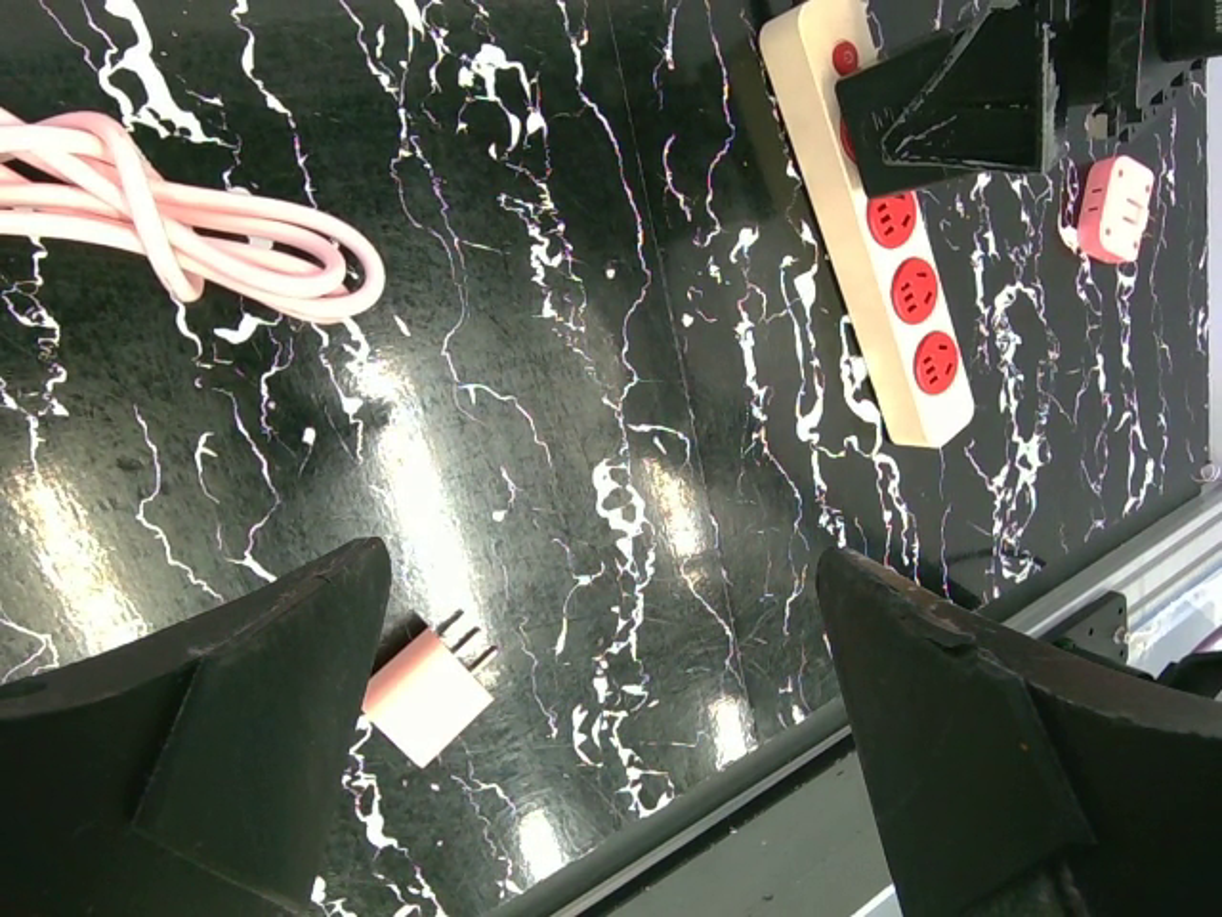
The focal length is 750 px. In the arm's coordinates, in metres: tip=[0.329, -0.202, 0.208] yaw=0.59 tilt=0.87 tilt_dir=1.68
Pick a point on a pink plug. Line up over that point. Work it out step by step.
Pink plug: at (430, 692)
Where the gripper would land: (390, 459)
Offset right in the image ≈ 0.010 m
Offset up in the image ≈ -0.097 m
Image right, in the arm's axes = (cos(yaw), sin(yaw)) = (cos(0.59), sin(0.59)) = (0.831, 0.556)
Image up, in the arm's axes = (-sin(yaw), cos(yaw)) = (-0.556, 0.831)
Move = offset right × image right + offset up × image up = 0.010 × (0.831, 0.556) + (-0.097) × (-0.556, 0.831) = (0.062, -0.075) m
Target = tip + move = (0.329, -0.202) + (0.062, -0.075) = (0.391, -0.277) m
Distance to move = √(0.062² + (-0.075)²) = 0.097 m
Lined up before moving (within 0.02 m)? 0.097 ≥ 0.02, so no
